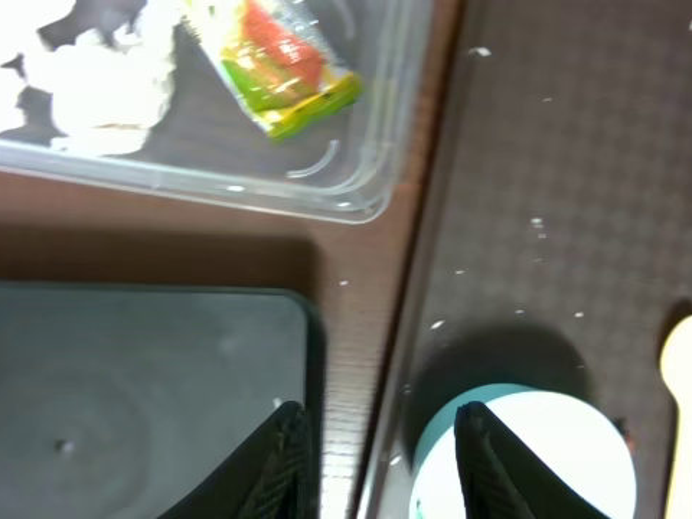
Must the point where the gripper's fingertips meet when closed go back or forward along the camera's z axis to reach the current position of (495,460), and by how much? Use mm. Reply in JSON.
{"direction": "back", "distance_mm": 28}

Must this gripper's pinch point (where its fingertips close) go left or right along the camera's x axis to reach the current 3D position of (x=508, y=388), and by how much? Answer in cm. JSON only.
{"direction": "right", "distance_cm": 8.7}

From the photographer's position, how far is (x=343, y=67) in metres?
0.227

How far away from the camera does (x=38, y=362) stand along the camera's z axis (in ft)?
0.829

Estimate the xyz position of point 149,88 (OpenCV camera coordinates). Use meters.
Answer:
(-0.089, -0.078, 0.219)

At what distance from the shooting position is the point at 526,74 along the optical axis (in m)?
0.262

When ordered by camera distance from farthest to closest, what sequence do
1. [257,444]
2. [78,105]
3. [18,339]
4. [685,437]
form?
[685,437] > [18,339] > [78,105] > [257,444]

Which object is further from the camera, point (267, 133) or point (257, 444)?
point (267, 133)

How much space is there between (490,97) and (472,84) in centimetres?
1.3

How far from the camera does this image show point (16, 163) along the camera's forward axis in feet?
0.797

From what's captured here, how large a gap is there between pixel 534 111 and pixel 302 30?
0.138 meters

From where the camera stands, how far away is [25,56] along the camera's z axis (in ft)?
0.722

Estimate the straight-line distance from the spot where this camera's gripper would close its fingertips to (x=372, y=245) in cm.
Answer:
17.4

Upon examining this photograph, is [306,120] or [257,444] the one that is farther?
[306,120]

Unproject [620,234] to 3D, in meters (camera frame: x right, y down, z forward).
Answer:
(0.167, -0.015, 0.273)

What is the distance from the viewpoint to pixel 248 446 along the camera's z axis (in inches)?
2.90

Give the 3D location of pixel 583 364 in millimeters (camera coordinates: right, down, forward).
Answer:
(146, 64, 277)

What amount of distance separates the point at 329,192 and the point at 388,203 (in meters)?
0.034

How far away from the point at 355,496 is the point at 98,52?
0.867ft

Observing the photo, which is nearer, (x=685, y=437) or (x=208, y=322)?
(x=208, y=322)

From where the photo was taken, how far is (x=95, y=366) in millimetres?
255

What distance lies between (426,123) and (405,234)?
0.207 feet

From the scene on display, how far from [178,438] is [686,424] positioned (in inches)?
12.29

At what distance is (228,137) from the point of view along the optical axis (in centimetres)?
25.2

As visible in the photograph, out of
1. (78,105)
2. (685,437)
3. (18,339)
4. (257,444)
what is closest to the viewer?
(257,444)

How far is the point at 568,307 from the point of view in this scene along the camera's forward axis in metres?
0.274

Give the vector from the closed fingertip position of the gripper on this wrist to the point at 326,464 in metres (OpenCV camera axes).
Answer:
(-0.017, 0.085, 0.178)
